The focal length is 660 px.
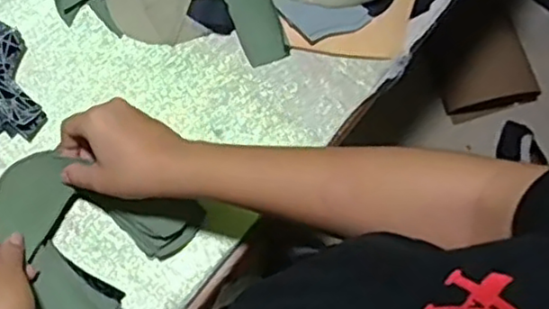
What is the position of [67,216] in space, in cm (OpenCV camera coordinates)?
(-18.0, 5.5, 55.3)

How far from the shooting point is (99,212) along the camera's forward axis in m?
0.56

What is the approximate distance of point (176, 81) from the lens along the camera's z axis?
0.60m

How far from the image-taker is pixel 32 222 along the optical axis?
0.52 meters

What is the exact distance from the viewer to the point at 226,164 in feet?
1.53

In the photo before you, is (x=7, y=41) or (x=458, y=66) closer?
(x=7, y=41)

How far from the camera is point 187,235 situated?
0.56m

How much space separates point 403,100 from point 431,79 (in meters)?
0.07

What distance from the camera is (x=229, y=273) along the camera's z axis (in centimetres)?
56.8

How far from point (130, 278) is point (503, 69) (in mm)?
1034

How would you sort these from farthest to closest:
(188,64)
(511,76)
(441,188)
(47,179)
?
(511,76), (188,64), (47,179), (441,188)

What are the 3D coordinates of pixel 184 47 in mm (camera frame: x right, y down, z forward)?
(-84, -100, 603)

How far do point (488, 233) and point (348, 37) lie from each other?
0.29 m

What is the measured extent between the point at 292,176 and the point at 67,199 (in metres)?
0.20

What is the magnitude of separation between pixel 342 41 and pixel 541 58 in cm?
112.8

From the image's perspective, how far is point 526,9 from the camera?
1.54m

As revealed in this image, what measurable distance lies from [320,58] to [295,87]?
37 mm

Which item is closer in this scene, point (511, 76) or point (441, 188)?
point (441, 188)

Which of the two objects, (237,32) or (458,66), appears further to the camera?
(458,66)

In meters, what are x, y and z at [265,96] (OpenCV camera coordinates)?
(-0.009, -0.053, 0.604)

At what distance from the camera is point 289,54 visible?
609mm

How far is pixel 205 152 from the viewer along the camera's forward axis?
1.570 feet

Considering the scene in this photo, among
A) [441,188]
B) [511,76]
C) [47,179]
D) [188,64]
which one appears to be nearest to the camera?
[441,188]
